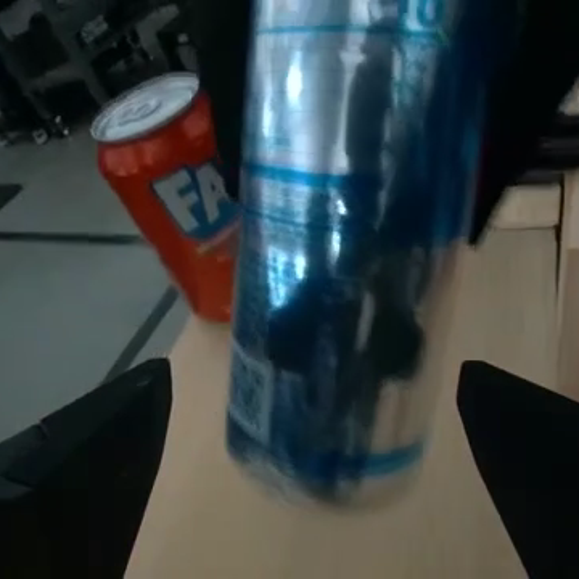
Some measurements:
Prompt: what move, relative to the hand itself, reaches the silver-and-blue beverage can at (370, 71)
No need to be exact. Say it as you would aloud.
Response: Right one centimetre, up six centimetres and back zero centimetres.

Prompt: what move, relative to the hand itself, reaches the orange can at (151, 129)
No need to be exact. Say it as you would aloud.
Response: Left six centimetres, up five centimetres and forward fourteen centimetres.

